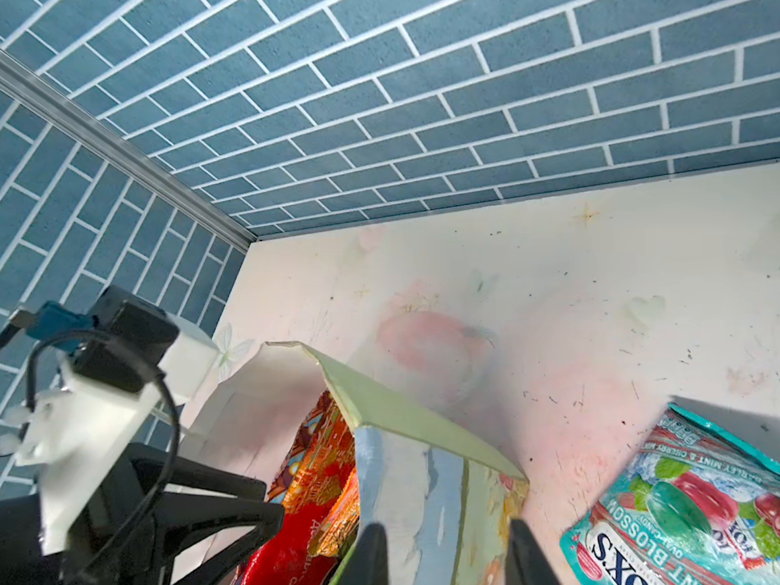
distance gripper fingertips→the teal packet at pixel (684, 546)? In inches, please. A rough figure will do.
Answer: 12 inches.
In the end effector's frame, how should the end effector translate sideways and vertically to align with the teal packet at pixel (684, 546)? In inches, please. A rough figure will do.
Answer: 7 inches right, 8 inches down.
